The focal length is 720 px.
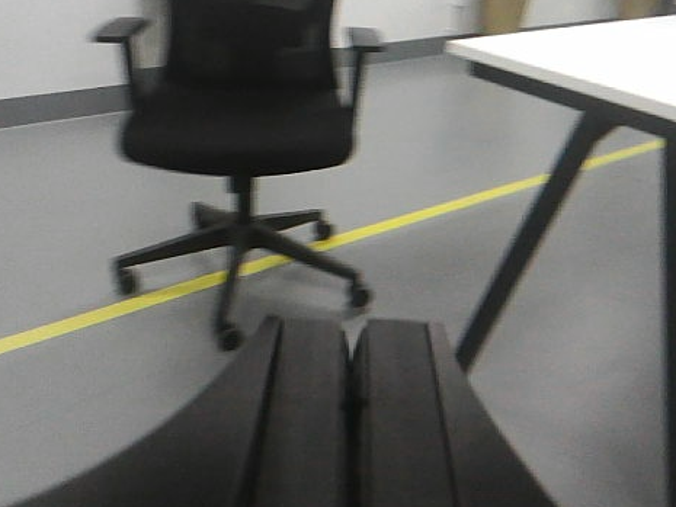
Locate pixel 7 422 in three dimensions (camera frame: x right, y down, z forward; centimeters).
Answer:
(-61.4, 31.3, 136.7)

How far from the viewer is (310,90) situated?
1.756m

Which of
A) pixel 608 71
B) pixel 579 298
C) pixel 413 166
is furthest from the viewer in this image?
pixel 413 166

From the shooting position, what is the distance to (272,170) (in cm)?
146.5

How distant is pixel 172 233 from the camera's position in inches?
81.40

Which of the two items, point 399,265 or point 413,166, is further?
point 413,166

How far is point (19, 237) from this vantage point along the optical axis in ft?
6.552

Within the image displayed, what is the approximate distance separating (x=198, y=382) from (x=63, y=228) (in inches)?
32.09

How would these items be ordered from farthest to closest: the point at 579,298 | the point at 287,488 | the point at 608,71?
the point at 579,298, the point at 608,71, the point at 287,488

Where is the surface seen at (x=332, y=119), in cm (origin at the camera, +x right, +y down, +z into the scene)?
(-1.3, -29.8, 158.3)

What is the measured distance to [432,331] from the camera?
118 mm

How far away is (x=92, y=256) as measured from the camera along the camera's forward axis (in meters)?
1.928

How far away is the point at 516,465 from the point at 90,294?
1783mm

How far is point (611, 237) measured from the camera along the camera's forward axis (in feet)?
7.328

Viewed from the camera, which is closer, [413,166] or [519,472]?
[519,472]

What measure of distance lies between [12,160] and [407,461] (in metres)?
2.657

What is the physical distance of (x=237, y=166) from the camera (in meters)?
1.443

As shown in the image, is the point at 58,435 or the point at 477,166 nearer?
the point at 58,435

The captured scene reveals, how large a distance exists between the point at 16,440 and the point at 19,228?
88.3 centimetres

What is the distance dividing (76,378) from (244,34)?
2.819 feet

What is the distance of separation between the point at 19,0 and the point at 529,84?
232.9cm

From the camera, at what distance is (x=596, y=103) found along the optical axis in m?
1.042

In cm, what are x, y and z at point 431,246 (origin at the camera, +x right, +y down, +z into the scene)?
(27.0, -2.2, 209.1)
